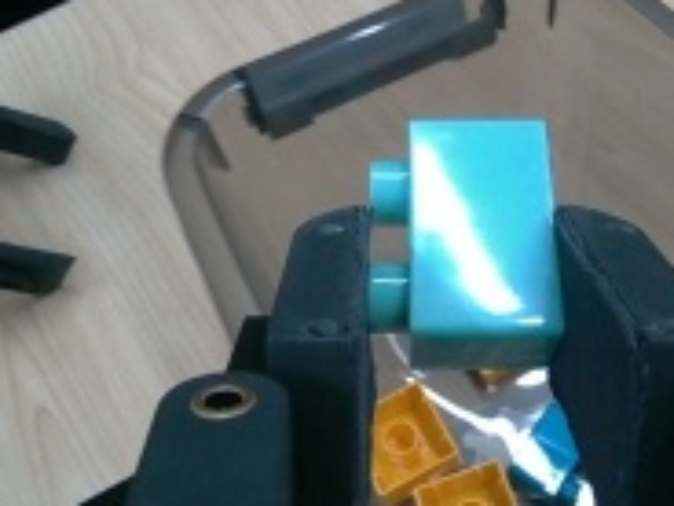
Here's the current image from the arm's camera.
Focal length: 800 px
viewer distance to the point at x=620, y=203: 11.9in
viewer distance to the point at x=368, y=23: 10.4in
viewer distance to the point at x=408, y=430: 11.4in
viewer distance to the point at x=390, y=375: 12.9in
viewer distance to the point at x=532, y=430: 11.8in
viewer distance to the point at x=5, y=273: 14.0in
